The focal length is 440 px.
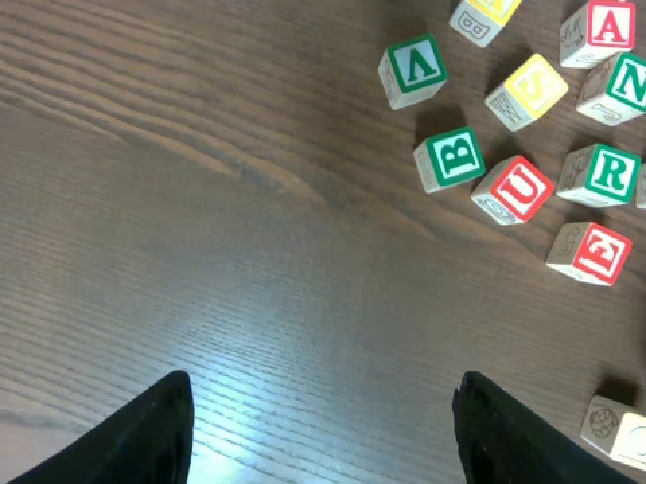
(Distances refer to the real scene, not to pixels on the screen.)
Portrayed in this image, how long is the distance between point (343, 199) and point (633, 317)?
21.1 centimetres

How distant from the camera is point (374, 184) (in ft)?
0.94

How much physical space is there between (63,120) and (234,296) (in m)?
0.16

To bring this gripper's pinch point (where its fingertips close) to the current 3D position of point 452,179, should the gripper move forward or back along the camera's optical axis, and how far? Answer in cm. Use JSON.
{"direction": "forward", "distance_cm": 16.3}

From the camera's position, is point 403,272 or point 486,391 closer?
point 486,391

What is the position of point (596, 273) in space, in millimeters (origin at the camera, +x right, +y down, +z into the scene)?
(164, 19, 260)

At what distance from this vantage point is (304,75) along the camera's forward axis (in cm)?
28.5

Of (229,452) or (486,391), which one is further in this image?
(229,452)

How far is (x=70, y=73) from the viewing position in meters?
0.28

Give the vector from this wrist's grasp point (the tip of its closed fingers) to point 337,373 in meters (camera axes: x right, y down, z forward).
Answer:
(0.011, 0.051, 0.188)

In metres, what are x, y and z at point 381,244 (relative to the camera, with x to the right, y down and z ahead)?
(0.038, 0.001, 0.286)

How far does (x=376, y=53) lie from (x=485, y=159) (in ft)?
0.33

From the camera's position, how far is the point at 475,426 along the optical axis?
8.4cm

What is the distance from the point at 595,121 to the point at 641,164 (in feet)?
0.14

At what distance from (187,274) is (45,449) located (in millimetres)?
144

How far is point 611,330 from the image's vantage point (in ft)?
0.96

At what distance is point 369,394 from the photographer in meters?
0.28

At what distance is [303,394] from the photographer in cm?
28.2

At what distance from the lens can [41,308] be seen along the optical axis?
0.906 feet

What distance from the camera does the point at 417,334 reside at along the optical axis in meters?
0.29

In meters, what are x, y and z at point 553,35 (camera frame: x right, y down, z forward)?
(0.155, -0.139, 0.292)

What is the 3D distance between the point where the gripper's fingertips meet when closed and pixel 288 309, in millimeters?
189

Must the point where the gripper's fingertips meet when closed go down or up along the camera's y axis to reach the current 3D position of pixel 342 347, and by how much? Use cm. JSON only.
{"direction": "down", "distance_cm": 3.5}

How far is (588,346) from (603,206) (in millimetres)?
93
